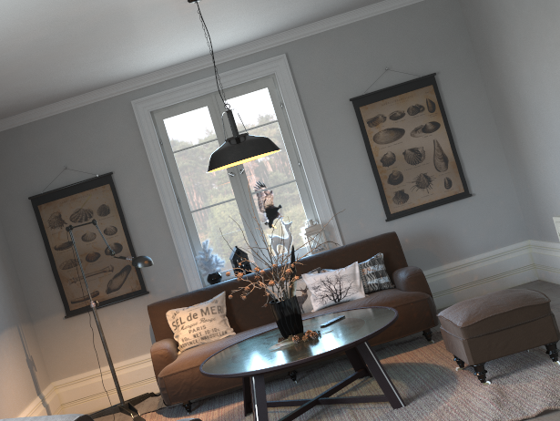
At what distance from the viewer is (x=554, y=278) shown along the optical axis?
6.96 m

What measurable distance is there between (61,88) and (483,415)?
4.19m

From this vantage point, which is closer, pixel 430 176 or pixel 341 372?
pixel 341 372

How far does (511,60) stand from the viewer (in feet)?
21.6

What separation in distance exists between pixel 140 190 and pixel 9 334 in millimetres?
1707

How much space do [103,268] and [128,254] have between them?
260mm

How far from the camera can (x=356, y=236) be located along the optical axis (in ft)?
23.9

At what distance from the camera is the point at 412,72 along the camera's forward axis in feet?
24.0

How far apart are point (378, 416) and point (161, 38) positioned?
10.1 ft

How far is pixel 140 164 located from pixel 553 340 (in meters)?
3.87

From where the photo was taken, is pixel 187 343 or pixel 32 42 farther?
pixel 187 343

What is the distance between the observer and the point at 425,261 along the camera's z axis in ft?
24.0

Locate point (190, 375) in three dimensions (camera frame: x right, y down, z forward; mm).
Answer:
(-653, 1210, 5868)

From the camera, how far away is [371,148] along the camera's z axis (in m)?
7.25

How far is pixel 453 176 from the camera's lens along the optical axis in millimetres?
7299

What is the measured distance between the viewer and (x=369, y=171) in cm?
729

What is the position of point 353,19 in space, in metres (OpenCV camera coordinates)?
(0.65, -1.69, 7.24)

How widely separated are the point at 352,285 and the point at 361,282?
0.33ft

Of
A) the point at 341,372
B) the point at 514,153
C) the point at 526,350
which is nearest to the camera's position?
the point at 526,350

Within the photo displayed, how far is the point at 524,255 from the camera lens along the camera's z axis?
7338mm

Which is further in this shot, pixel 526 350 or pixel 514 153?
pixel 514 153

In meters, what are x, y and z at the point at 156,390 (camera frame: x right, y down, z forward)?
(-1.11, 1.61, 7.14)

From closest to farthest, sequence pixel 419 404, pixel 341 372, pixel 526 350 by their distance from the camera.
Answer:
pixel 419 404, pixel 526 350, pixel 341 372
